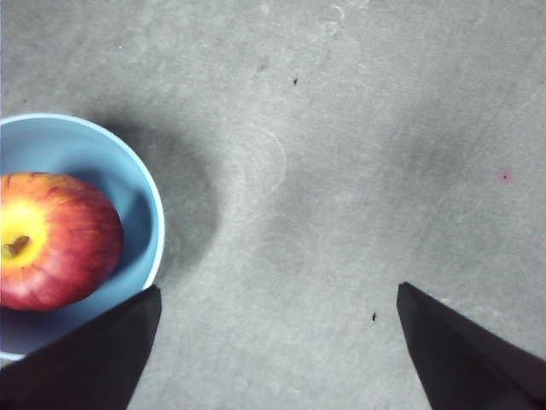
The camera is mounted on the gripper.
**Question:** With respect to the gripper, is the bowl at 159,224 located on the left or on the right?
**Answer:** left

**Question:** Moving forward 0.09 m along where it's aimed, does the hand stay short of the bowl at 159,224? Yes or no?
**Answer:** no

